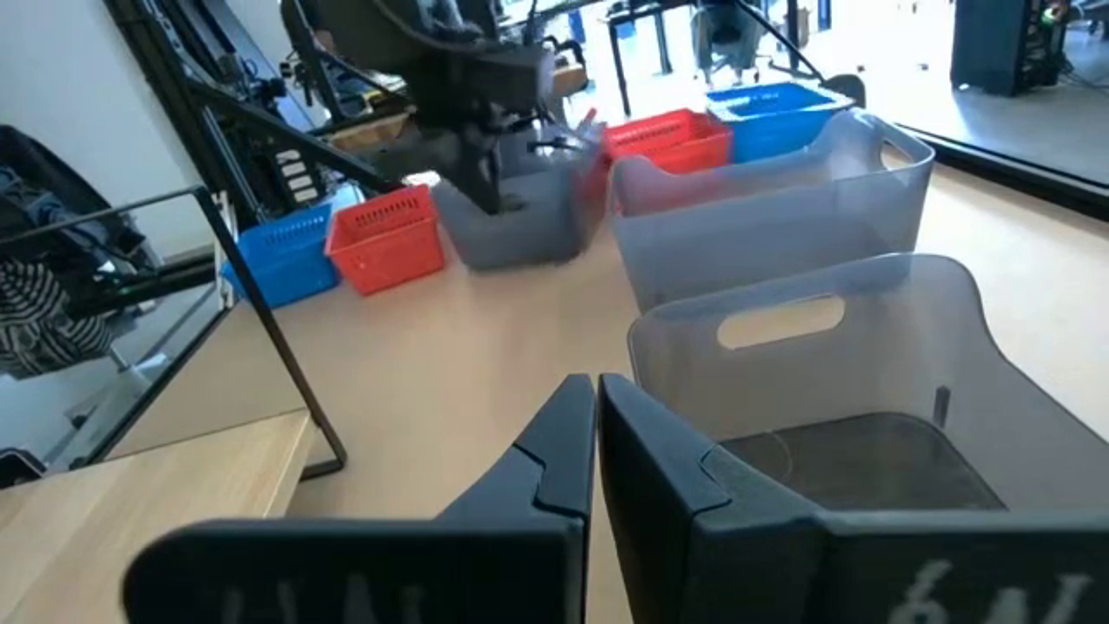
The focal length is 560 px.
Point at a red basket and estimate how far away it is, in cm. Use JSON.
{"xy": [383, 250], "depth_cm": 56.2}
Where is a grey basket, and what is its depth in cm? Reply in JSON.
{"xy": [730, 226], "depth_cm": 35.8}
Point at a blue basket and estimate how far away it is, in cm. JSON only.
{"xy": [775, 115], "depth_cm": 53.7}
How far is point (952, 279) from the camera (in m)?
0.227
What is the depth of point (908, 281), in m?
0.237
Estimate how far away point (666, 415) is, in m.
0.086
